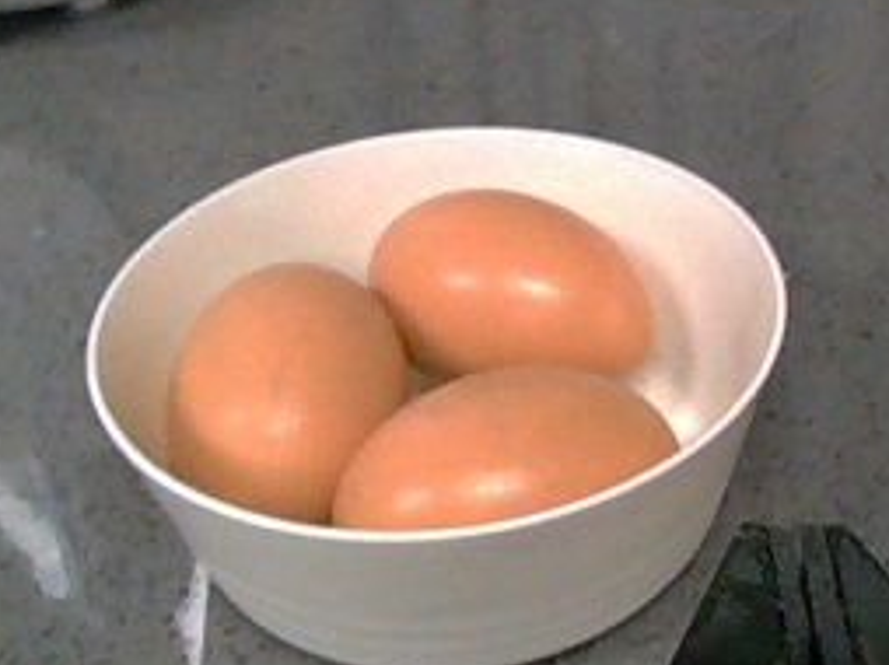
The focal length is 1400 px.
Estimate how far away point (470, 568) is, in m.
0.199
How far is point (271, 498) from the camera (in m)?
0.226
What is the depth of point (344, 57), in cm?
43.2
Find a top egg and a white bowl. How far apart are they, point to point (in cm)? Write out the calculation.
Top egg: at (498, 278), depth ~ 25.7 cm
White bowl: at (484, 600), depth ~ 20.6 cm
Difference across the image ~ 4.7 cm
Depth difference = 25.7 - 20.6 = 5.1 cm
Straight-line distance = sqrt(difference across the image**2 + depth difference**2) = sqrt(4.7**2 + 5.1**2) = 6.9 cm
